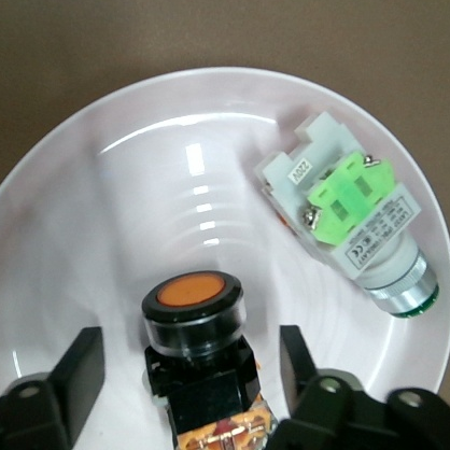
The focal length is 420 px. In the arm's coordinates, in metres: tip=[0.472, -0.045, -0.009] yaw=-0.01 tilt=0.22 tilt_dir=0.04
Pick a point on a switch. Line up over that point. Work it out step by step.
Switch: at (194, 326)
Where the gripper would land: (190, 344)
Gap right in the picture ≈ -0.004 m
Gap up in the picture ≈ 0.021 m
Picture right, in the arm's axes = (cos(yaw), sin(yaw)) = (cos(-0.01), sin(-0.01)) = (1.000, -0.010)
Picture up, in the arm's axes = (-sin(yaw), cos(yaw)) = (0.010, 1.000)
Move = gap right · picture right + gap up · picture up = -0.004 · (1.000, -0.010) + 0.021 · (0.010, 1.000) = (-0.004, 0.021) m
Goal = tip + move = (0.472, -0.045) + (-0.004, 0.021) = (0.468, -0.024) m
Length of the move = √((-0.004)² + 0.021²) = 0.021 m
Already lined up (within 0.02 m)? 0.021 ≥ 0.02, so no
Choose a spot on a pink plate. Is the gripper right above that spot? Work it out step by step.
Pink plate: at (65, 224)
Where the gripper would land: (190, 344)
Gap right in the picture ≈ -0.044 m
Gap up in the picture ≈ 0.051 m
Picture right, in the arm's axes = (cos(yaw), sin(yaw)) = (cos(-0.01), sin(-0.01)) = (1.000, -0.010)
Picture up, in the arm's axes = (-sin(yaw), cos(yaw)) = (0.010, 1.000)
Move = gap right · picture right + gap up · picture up = -0.044 · (1.000, -0.010) + 0.051 · (0.010, 1.000) = (-0.043, 0.051) m
Goal = tip + move = (0.472, -0.045) + (-0.043, 0.051) = (0.429, 0.006) m
Length of the move = √((-0.043)² + 0.051²) = 0.067 m
Lined up (within 0.02 m)? 0.067 ≥ 0.02, so no
